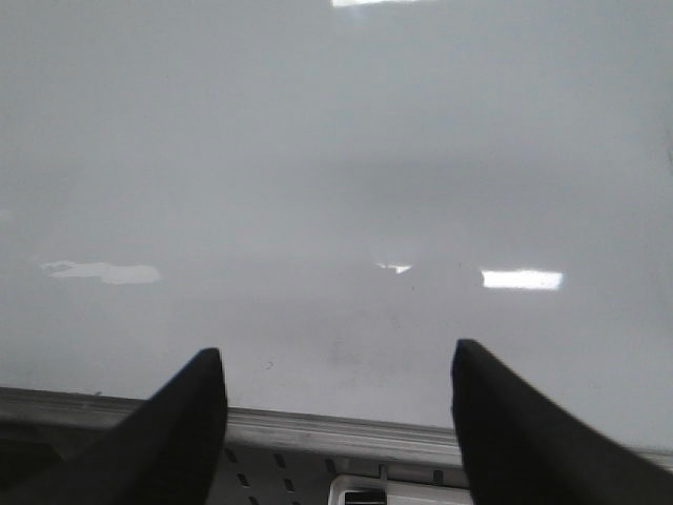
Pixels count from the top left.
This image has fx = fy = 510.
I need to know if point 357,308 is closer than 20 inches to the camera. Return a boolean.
True
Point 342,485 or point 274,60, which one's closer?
Looks like point 274,60.
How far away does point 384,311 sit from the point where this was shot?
It's roughly 10.4 inches from the lens.
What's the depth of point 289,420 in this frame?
Point 289,420 sits about 10.9 inches away.
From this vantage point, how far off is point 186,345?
11.3 inches from the camera.
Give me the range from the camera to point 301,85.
Approximately 10.5 inches.
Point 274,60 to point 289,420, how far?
Straight line: 7.5 inches.
